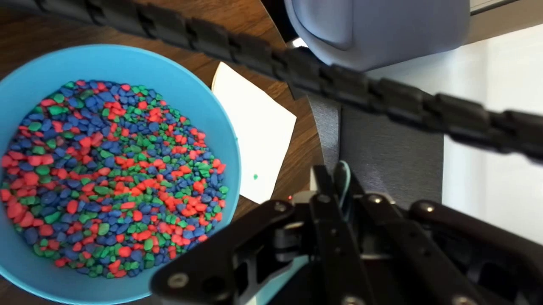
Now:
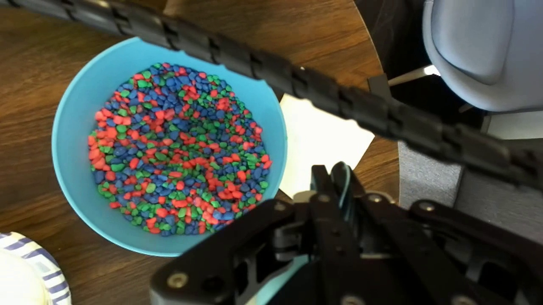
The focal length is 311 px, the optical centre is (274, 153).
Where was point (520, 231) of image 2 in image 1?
[390, 167]
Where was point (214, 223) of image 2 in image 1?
[186, 243]
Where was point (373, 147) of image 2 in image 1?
[297, 127]
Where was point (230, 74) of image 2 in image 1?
[161, 82]
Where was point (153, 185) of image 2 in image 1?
[106, 225]
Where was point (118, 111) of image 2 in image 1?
[33, 149]
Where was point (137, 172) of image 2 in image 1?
[80, 215]
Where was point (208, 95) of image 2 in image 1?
[135, 109]
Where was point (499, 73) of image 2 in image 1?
[351, 39]
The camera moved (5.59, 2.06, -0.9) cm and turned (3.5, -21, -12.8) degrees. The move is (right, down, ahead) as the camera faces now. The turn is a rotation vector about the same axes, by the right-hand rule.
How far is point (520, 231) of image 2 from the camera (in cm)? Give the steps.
In image 1: (390, 167)
Lens distortion: small
Corrected for the turn = (390, 167) rotated by (-3.5, 21, 12.8) degrees = (539, 239)
Disparity in x = 539 - 520 = 19 px
Pixels from centre = 539 - 274 = 265 px
Depth = (focal length · move right - pixels from centre · move ahead) / disparity = (311 · 5.59 - 265 · (-0.9)) / 19 = (1738.49 - (-238.5)) / 19 = 1976.99 / 19 = 104.1 cm
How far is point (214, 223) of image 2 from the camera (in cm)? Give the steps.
In image 1: (186, 243)
Lens distortion: small
Corrected for the turn = (186, 243) rotated by (-3.5, 21, 12.8) degrees = (282, 251)
Disparity in x = 282 - 214 = 68 px
Pixels from centre = 282 - 274 = 8 px
Depth = (focal length · move right - pixels from centre · move ahead) / disparity = (311 · 5.59 - 8 · (-0.9)) / 68 = (1738.49 - (-7.2)) / 68 = 1745.69 / 68 = 25.7 cm
